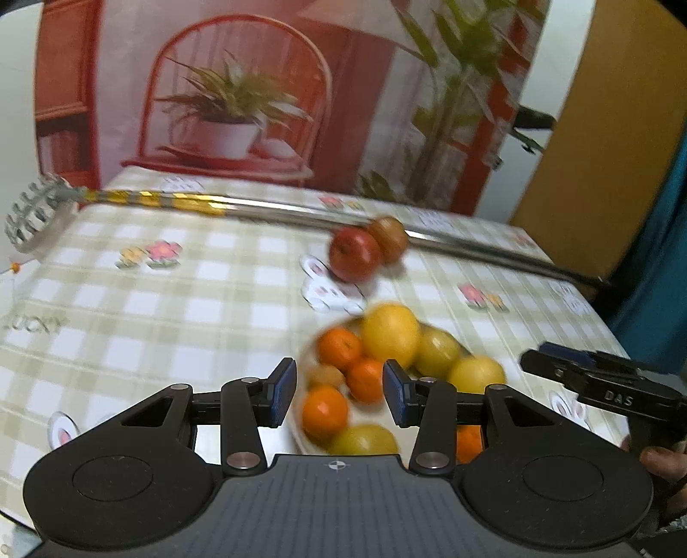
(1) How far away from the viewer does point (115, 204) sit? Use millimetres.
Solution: 390
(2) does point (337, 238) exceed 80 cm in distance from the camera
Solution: No
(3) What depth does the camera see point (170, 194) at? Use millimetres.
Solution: 401
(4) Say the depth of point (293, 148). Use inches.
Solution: 27.0
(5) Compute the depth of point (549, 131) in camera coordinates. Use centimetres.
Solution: 87.9
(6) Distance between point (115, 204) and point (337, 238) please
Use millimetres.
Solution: 346
